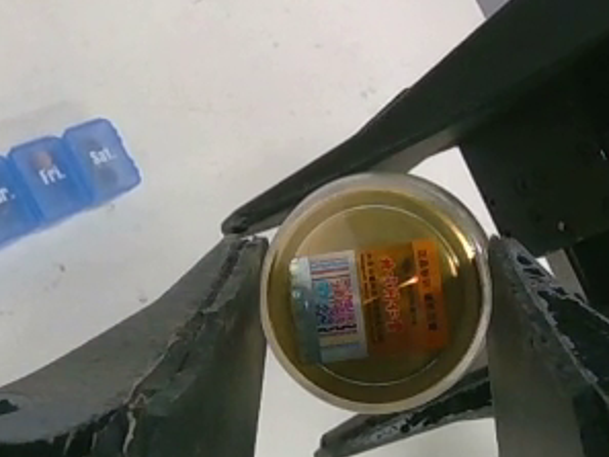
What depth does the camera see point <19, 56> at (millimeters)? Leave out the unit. 421
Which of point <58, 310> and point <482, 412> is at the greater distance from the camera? point <58, 310>
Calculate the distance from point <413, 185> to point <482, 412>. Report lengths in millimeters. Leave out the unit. 68
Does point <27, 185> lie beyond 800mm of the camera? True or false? False
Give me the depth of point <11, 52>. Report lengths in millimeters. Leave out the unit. 420
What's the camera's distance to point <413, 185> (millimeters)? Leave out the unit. 138
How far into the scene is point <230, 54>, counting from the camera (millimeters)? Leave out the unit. 502
